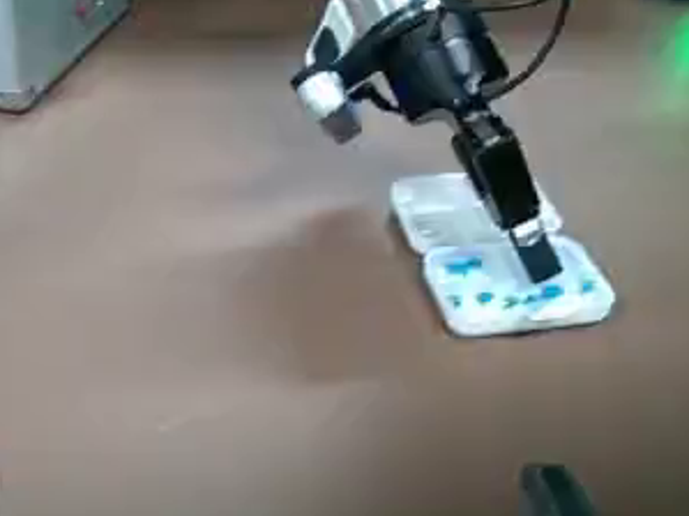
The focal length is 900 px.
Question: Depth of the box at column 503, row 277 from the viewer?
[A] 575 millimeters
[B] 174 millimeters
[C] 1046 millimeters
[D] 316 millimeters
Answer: [A] 575 millimeters

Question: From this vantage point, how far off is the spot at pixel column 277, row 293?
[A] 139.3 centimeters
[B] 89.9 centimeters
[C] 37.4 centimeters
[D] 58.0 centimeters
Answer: [D] 58.0 centimeters

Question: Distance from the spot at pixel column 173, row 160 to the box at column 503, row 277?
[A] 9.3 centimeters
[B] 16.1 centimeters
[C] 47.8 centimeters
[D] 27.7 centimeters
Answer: [D] 27.7 centimeters

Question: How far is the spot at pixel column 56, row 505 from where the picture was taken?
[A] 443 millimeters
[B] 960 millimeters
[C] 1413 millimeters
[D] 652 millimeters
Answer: [A] 443 millimeters

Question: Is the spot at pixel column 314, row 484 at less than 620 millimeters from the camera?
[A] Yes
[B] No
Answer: [A] Yes

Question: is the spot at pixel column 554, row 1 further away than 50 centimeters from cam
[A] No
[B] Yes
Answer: [B] Yes

